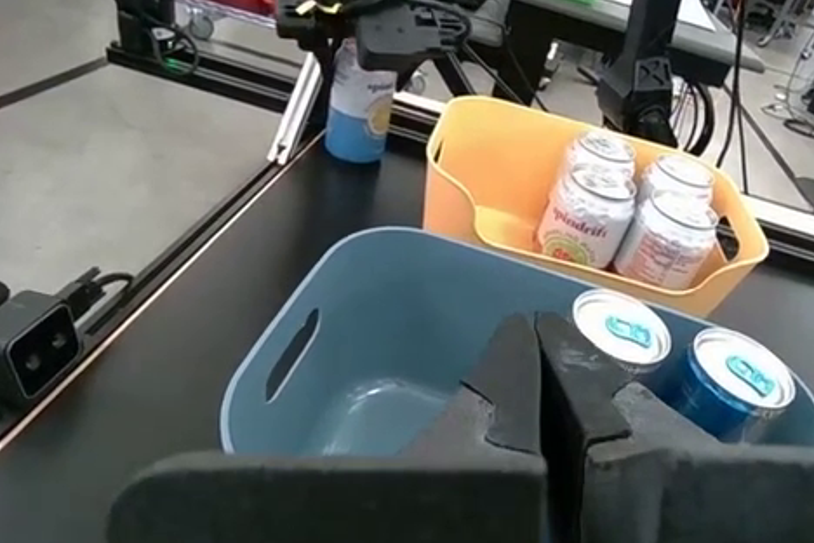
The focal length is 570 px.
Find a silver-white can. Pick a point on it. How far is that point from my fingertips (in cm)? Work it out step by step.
Where the fingertips would meet: at (521, 340), depth: about 10.9 cm
Silver-white can: at (588, 214), depth: about 42.7 cm
Forward = object depth - fingertip depth = 42.7 - 10.9 = 31.8 cm
Right of the fingertips: about 8.2 cm
Down from the fingertips: about -4.1 cm
Distance = sqrt(forward^2 + right^2 + down^2) = sqrt(31.8^2 + 8.2^2 + (-4.1)^2) = 33.1 cm
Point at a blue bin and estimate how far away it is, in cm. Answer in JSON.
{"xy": [360, 361], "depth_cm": 36.4}
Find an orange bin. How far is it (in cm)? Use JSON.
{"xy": [500, 143], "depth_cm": 53.3}
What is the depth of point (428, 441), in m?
0.06
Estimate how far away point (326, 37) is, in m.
0.53
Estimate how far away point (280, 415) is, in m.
0.28
